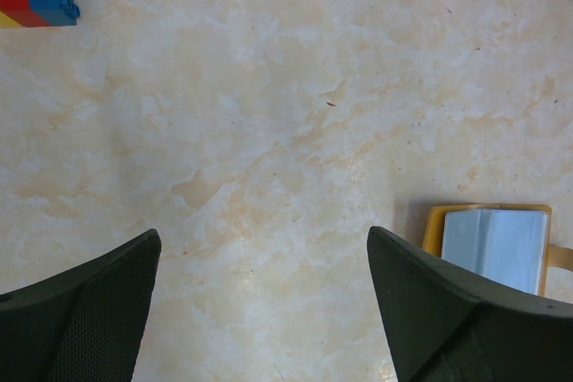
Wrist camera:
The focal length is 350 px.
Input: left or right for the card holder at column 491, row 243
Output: Right.
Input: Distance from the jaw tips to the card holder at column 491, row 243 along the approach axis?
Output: 9.2 centimeters.
